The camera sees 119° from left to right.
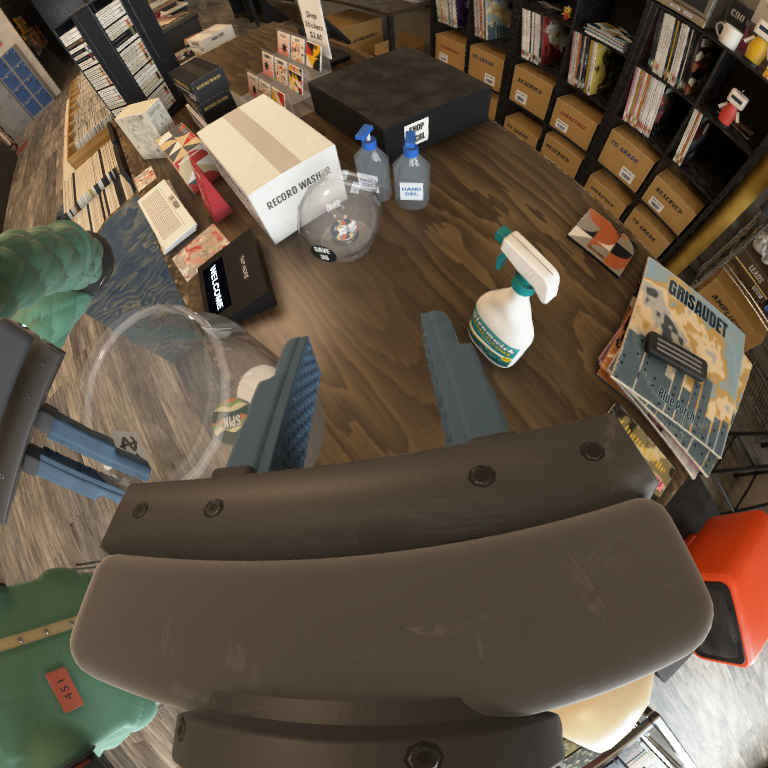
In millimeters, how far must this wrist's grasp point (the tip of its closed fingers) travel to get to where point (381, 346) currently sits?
497

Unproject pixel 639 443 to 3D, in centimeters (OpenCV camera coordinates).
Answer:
(45.9, 10.7, 54.8)

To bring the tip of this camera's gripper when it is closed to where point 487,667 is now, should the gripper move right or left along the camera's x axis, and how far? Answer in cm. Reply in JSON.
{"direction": "right", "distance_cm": 1.9}

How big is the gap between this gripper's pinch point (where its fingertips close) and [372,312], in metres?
0.525

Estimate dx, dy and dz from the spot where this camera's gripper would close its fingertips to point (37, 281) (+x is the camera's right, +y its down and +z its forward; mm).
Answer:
(-327, -82, 82)

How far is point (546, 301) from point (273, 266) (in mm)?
542

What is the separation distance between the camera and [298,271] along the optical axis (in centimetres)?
70.1

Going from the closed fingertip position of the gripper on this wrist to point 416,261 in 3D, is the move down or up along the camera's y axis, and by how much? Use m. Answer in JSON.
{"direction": "up", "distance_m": 0.221}

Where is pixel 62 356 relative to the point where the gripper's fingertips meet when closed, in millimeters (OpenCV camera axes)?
(-189, 0, 12)

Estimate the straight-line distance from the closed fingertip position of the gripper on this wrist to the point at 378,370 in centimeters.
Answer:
48.4

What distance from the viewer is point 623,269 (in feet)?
2.103

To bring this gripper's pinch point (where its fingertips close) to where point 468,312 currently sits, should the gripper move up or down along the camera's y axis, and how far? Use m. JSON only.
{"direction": "up", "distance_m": 0.114}

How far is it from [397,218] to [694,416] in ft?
2.353

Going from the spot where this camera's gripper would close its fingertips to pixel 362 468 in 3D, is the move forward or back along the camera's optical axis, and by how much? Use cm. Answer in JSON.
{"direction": "back", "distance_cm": 8.6}

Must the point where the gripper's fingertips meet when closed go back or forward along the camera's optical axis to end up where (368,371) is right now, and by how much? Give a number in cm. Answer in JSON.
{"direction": "forward", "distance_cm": 48.4}

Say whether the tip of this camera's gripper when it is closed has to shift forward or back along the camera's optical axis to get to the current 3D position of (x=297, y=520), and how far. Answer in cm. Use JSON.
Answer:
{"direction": "back", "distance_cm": 9.3}

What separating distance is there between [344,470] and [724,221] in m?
2.052

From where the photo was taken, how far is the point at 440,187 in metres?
0.732

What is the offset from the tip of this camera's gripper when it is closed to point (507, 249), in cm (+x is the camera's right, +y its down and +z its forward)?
(14.8, -13.8, 23.8)

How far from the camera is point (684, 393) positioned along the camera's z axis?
0.536 meters
